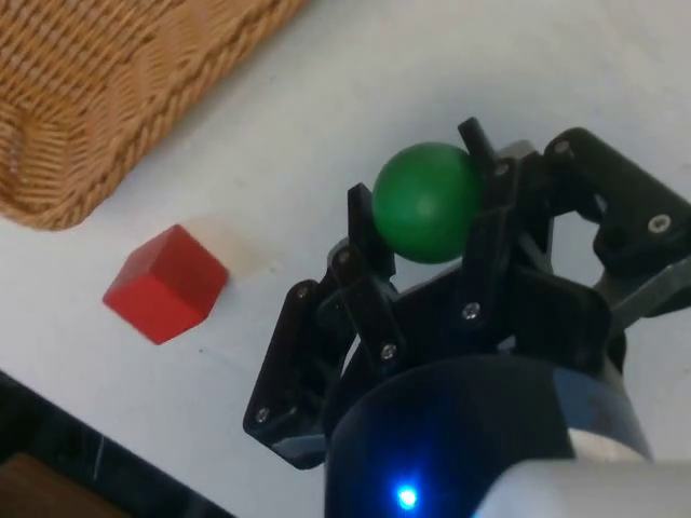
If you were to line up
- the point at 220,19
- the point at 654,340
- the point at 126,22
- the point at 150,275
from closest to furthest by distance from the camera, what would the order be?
1. the point at 220,19
2. the point at 126,22
3. the point at 150,275
4. the point at 654,340

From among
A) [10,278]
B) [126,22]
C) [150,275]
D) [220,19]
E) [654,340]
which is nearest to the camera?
[220,19]

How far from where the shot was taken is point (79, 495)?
2.566 feet

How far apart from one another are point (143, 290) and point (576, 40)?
27.6cm

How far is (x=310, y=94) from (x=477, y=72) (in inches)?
3.45

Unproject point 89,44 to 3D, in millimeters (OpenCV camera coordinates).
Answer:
(-133, -116, 339)

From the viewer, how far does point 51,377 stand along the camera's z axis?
0.56 metres

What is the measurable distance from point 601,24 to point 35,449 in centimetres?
74.4

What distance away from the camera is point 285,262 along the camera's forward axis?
433 millimetres

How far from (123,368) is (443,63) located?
1.192 feet

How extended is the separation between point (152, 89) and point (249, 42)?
0.201 feet

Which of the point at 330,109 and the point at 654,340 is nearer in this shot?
the point at 330,109

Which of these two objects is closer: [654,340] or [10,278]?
[654,340]

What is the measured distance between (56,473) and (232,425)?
13.15 inches

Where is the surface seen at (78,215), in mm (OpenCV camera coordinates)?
(-144, -30, 354)

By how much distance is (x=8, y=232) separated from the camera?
1.505ft

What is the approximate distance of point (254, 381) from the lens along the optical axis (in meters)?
0.52

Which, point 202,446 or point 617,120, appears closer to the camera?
point 617,120

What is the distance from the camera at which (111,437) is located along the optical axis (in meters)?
0.61

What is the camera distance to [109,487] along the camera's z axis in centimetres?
79.4

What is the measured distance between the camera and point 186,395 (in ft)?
1.81

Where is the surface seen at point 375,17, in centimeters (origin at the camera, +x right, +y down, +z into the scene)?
(1.3, -12.2, 31.9)

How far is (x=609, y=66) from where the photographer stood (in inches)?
12.44
